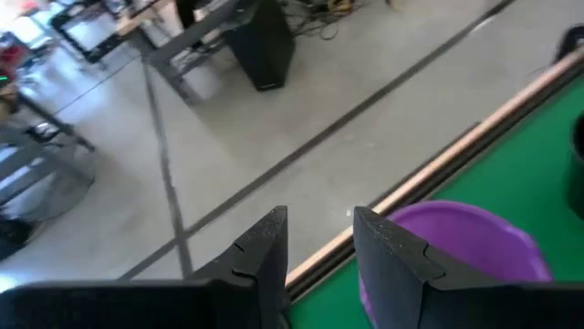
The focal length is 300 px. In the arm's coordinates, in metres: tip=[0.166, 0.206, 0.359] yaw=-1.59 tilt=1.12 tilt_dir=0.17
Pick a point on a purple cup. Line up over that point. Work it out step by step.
Purple cup: at (459, 228)
Spot straight below the gripper: below the picture
Error right in the picture ~ 0.091 m
Error up in the picture ~ 0.117 m
Picture right, in the arm's axes = (cos(yaw), sin(yaw)) = (cos(-1.59), sin(-1.59)) = (-0.019, -1.000)
Picture up, in the arm's axes = (-sin(yaw), cos(yaw)) = (1.000, -0.019)
Move = error right * picture right + error up * picture up = 0.091 * (-0.019, -1.000) + 0.117 * (1.000, -0.019) = (0.115, -0.093) m
Target = tip + move = (0.166, 0.206) + (0.115, -0.093) = (0.281, 0.113) m
Length of the move = sqrt(0.115**2 + (-0.093)**2) = 0.148 m
Lined up before the move (within 0.02 m)? 0.148 >= 0.02, so no
